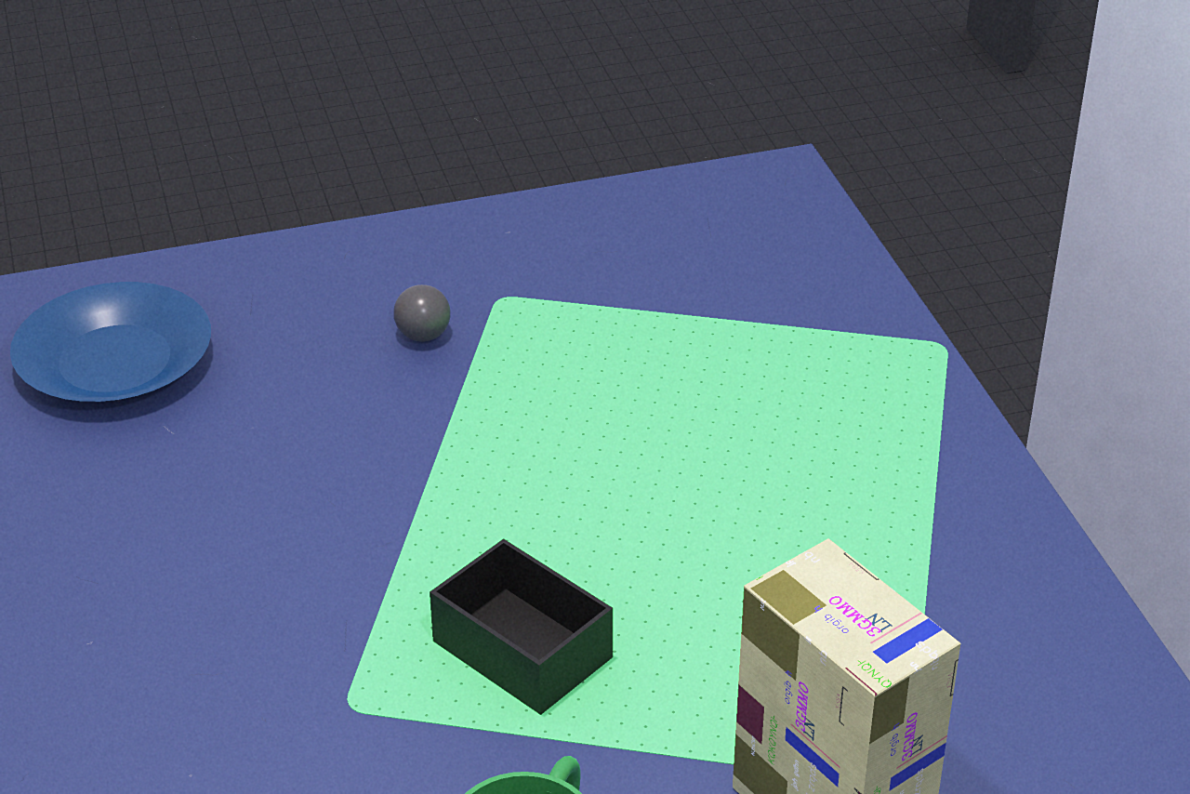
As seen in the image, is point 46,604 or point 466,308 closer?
point 46,604

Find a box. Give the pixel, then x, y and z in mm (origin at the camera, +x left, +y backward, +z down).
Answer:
(839, 683), at (-128, -1122, 151)

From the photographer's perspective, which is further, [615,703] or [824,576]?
[615,703]

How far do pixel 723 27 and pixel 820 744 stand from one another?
2.29m

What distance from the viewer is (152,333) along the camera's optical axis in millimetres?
1612

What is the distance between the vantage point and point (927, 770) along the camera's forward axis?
3.867 ft

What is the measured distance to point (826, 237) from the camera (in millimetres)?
1717

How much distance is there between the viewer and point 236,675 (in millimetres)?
1340

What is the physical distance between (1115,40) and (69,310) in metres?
0.90

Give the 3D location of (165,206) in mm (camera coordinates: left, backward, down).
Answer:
(590, -2925, -261)

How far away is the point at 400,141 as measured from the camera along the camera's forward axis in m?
3.06

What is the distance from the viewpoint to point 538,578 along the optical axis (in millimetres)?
1361

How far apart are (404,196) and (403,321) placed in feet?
4.53

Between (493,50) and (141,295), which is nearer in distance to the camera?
(141,295)

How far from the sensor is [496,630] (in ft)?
4.48

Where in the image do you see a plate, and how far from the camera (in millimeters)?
(111, 341), 1604 millimeters

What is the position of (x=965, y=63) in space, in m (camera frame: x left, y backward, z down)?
(-0.560, -3.225, -0.504)

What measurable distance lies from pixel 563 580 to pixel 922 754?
277mm

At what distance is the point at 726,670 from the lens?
1341mm
